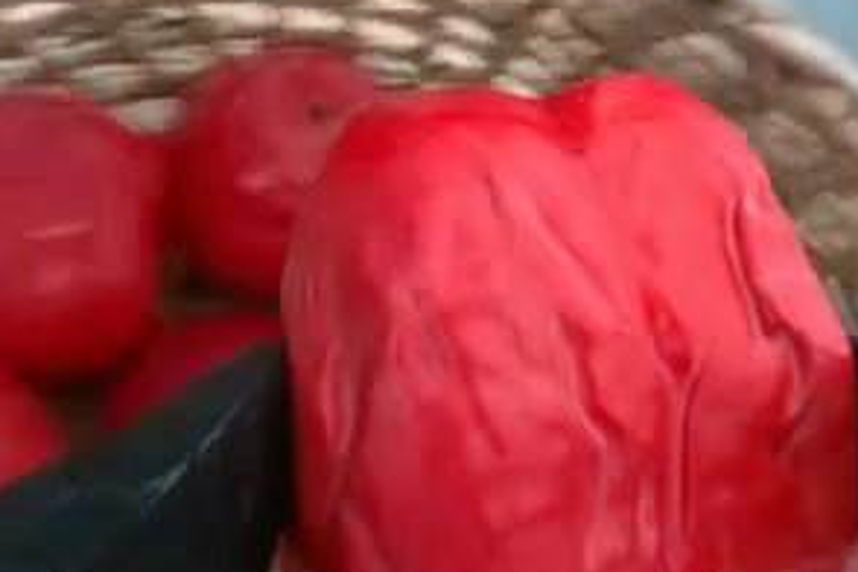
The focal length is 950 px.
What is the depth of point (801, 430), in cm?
9.5
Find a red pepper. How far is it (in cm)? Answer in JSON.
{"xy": [579, 555], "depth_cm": 8.8}
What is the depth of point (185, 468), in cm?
7.4
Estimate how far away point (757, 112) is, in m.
0.168
